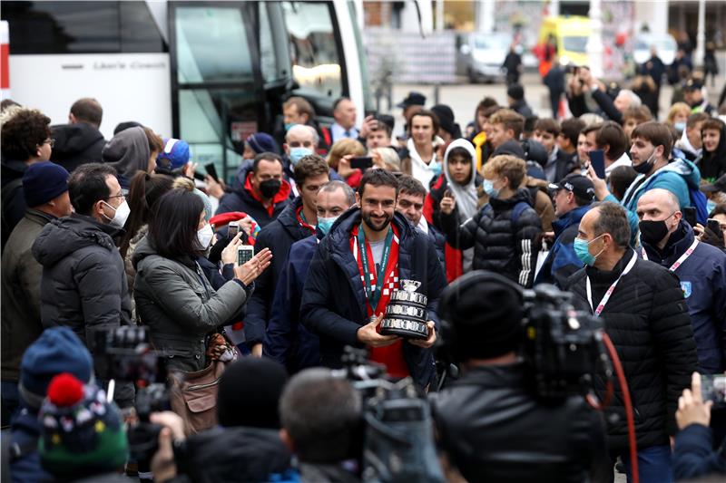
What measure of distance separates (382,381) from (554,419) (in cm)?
59

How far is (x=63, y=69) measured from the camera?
24.9m

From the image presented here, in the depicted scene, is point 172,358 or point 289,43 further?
point 289,43

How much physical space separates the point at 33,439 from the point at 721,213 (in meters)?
7.65

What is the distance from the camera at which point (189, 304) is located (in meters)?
11.6

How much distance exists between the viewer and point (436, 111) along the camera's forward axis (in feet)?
84.7

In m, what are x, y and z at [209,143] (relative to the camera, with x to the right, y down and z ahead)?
(-1.74, -1.11, 26.47)

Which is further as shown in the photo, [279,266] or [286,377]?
[279,266]

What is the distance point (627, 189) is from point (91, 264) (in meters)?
6.58

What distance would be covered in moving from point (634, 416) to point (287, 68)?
56.1 ft

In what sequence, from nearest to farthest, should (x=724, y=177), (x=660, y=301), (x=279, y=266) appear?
(x=660, y=301), (x=279, y=266), (x=724, y=177)

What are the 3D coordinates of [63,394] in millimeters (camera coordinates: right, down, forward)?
(-895, 459, 6992)

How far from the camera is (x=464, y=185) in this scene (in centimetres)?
1887

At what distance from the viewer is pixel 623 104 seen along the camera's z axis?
91.0 feet

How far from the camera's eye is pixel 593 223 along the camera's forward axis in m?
11.5

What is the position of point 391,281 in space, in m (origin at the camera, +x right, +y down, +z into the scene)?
(0.15, 0.20, 11.86)

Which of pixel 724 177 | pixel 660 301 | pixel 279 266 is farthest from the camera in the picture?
pixel 724 177

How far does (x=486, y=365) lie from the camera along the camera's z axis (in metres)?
7.64

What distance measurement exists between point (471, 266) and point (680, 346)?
23.9ft

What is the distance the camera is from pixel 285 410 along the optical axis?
6.84 meters

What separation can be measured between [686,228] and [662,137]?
427cm

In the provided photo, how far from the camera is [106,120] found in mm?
24859

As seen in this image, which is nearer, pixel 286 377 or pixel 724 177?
pixel 286 377
